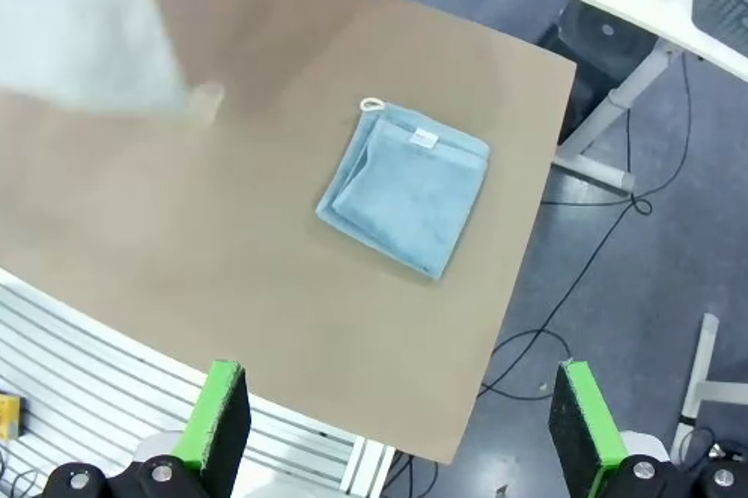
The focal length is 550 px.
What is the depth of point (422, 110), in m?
0.744
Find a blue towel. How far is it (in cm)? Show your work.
Pixel: (404, 197)
Opposite edges: (341, 159), (468, 214)
Size in the image = sqrt((468 - 341)^2 + (214 - 159)^2) = 138 px
Real size: about 17.9 cm
Distance = focal length * real size / size in the image = 550 * 17.9 / 138 = 71.3 cm
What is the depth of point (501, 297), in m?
0.692
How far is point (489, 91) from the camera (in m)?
0.759
